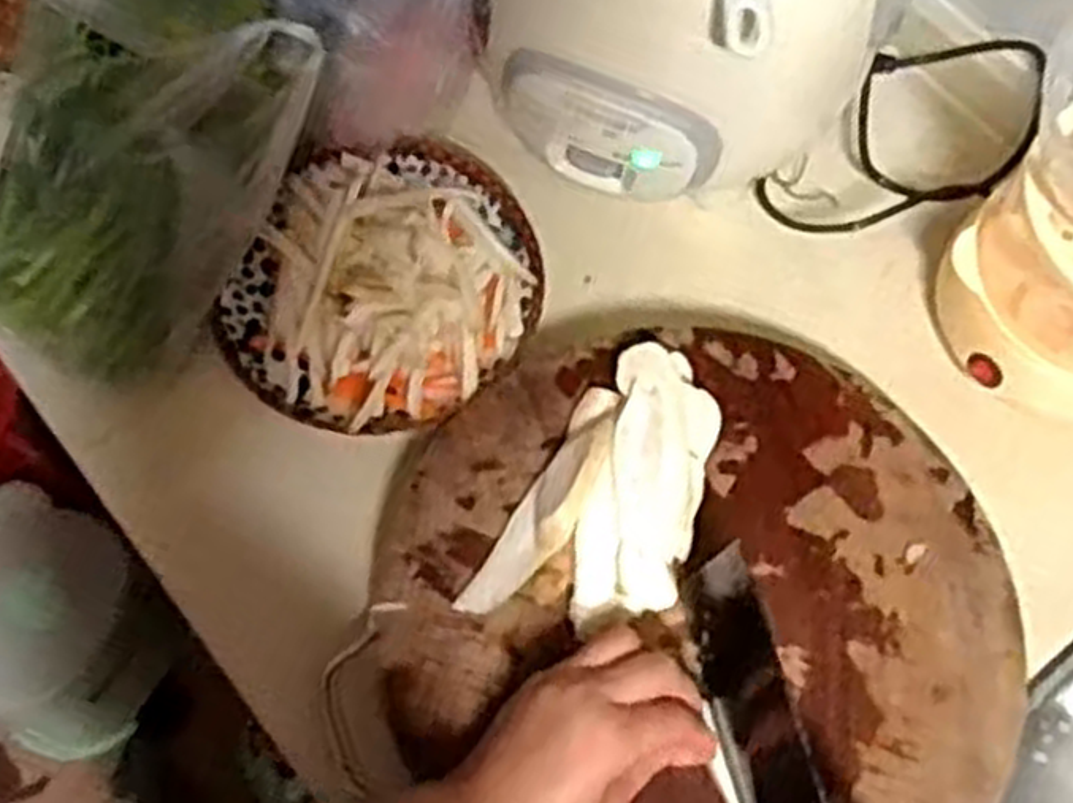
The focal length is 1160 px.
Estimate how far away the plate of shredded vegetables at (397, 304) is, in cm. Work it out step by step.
Opposite edges: (217, 300), (544, 298)
True size: about 19.0 cm
Size in the image = sqrt((544 - 217)^2 + (300 - 298)^2) = 327 px
Distance from the camera = focal length * true size / size in the image = 1160 * 19.0 / 327 = 67.4 cm
